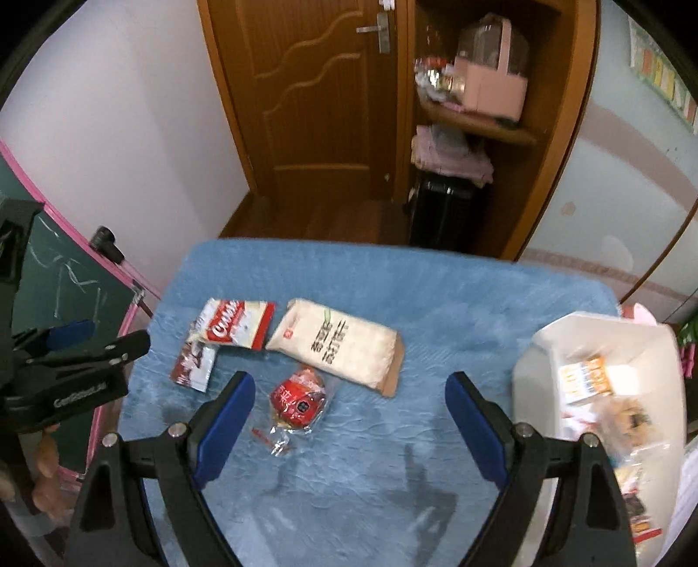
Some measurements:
The small round red snack located at 299,399 and the blue table located at 436,305 are 6.7 inches apart.
The spot at pixel 509,455 and the spot at pixel 297,262 are 11.6 inches apart.
The white bin located at 536,362 and the cream cracker pack located at 340,344 are 6.9 inches apart.
